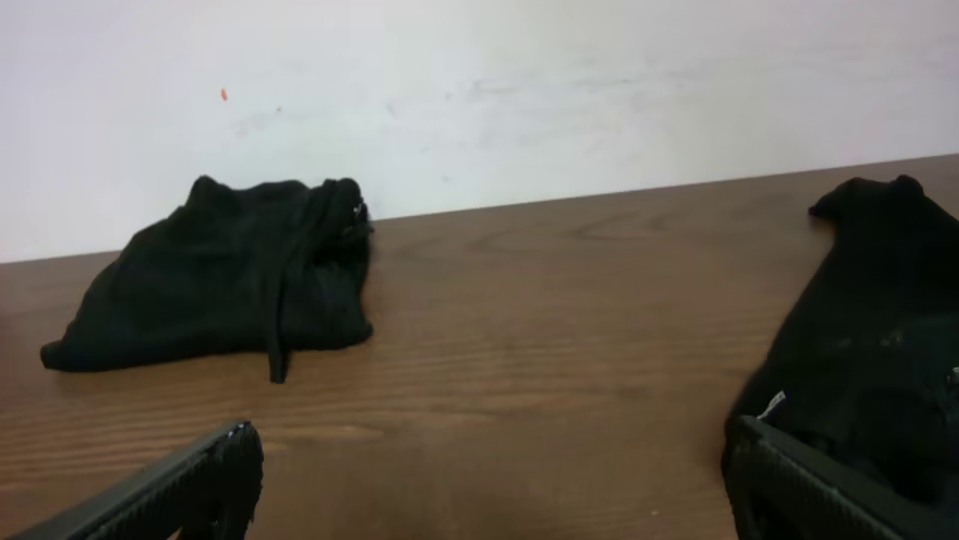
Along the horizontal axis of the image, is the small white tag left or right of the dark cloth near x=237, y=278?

right

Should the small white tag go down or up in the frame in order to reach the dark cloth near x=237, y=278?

up

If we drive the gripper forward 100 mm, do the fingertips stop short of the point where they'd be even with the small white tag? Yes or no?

yes

